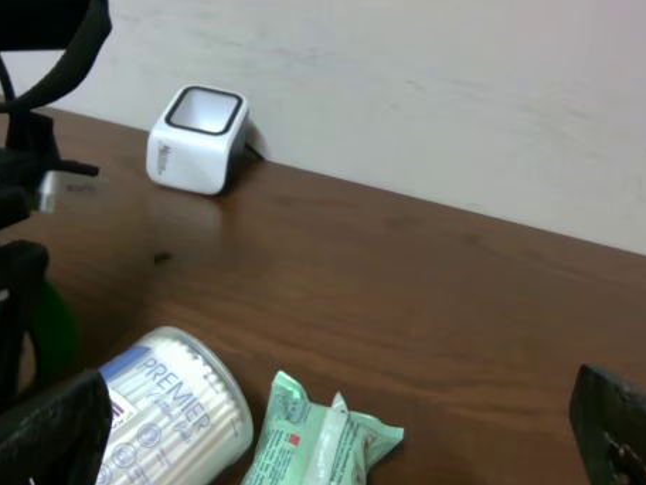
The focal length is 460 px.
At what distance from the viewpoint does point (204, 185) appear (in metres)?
0.50

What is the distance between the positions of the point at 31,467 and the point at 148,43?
0.61 metres

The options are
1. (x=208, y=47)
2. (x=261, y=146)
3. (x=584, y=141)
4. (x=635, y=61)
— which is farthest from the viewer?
(x=261, y=146)

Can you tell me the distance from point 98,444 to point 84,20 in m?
0.17

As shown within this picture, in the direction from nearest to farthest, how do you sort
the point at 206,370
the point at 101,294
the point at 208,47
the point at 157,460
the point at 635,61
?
the point at 157,460 → the point at 206,370 → the point at 101,294 → the point at 635,61 → the point at 208,47

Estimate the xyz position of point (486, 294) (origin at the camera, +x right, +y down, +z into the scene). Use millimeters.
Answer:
(161, 51, 448)

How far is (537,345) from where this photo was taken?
1.297 ft

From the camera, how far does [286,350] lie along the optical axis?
336 millimetres

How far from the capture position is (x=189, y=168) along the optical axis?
493 mm

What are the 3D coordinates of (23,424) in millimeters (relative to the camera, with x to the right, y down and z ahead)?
(-46, 28, 71)

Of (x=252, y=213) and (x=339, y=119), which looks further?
(x=339, y=119)

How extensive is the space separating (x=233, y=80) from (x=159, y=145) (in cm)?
15.3

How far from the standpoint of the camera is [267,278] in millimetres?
405

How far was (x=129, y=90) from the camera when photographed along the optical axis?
0.62 m

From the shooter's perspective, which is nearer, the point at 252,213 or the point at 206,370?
the point at 206,370

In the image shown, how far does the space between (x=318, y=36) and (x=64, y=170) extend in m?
0.38

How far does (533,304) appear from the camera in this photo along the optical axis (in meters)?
0.45

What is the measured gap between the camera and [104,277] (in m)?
0.37

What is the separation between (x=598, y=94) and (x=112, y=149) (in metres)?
0.57

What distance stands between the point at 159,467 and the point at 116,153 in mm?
467

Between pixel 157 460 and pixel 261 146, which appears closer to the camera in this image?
pixel 157 460

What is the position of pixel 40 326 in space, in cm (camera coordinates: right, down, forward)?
(-14.6, 4.3, 23.8)

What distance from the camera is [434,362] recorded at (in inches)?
13.91
